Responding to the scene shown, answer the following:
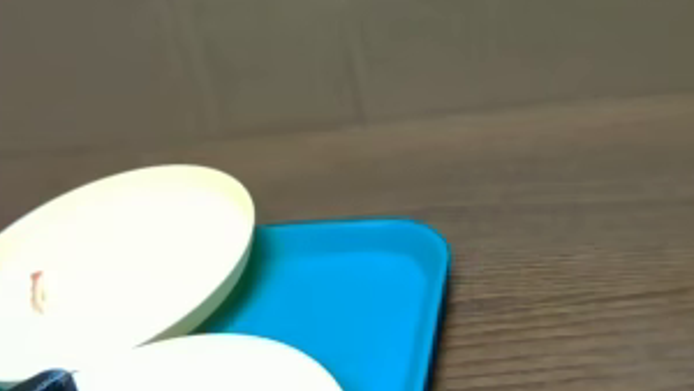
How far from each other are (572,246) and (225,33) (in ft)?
1.17

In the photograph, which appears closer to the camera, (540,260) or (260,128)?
(540,260)

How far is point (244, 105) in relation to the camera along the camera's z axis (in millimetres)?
670

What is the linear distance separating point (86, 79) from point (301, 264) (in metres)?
0.34

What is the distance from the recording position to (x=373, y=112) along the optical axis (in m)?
0.64

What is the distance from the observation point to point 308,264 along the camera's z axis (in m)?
0.47

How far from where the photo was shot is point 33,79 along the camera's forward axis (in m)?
0.71

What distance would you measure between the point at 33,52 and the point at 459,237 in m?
0.45

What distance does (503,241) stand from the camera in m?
0.45

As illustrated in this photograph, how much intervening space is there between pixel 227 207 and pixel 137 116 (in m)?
0.26

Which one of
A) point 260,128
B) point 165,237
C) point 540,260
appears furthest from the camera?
point 260,128

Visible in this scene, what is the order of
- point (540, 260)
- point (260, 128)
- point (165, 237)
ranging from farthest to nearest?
point (260, 128) > point (165, 237) > point (540, 260)

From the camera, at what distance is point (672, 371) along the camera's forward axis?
330 mm

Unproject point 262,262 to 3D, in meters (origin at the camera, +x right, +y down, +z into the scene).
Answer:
(-0.051, 0.041, 0.483)

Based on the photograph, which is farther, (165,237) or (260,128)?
(260,128)

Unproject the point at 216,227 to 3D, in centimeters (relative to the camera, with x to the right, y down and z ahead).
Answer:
(-8.1, 1.9, 49.1)

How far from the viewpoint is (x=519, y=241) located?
44.5cm

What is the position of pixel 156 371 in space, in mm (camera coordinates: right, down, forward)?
(-91, 84, 385)

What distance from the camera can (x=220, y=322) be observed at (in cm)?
44.0

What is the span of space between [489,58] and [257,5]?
7.69 inches

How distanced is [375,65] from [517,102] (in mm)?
121

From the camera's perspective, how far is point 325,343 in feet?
1.32

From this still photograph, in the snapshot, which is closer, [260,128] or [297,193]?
[297,193]
